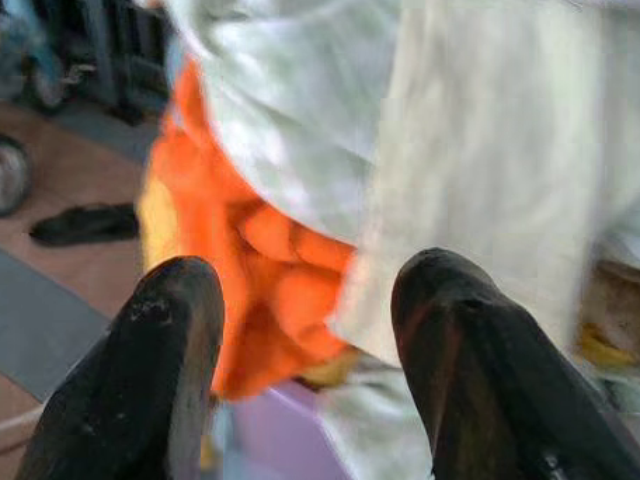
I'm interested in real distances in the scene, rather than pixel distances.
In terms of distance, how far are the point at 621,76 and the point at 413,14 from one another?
0.081m

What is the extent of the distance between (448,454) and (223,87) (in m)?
0.180

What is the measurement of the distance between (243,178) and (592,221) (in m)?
0.142

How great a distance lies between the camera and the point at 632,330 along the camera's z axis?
11.38 inches

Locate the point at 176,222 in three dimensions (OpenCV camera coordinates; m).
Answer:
(-0.075, -0.009, 0.299)

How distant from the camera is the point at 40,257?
3.535ft

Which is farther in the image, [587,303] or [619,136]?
[587,303]

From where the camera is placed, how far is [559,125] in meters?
0.222

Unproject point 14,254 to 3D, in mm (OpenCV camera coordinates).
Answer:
(-589, 28, 1075)

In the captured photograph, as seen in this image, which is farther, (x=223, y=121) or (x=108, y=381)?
(x=223, y=121)

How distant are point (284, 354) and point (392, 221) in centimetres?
9.9

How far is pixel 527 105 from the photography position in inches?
8.69

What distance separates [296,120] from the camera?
22.6 centimetres

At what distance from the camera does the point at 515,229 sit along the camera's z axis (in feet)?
0.759

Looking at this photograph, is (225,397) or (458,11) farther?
(225,397)

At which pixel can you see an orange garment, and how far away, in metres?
[268,271], 0.276 metres

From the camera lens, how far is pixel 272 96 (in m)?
0.222

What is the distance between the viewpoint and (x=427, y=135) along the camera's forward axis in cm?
22.1
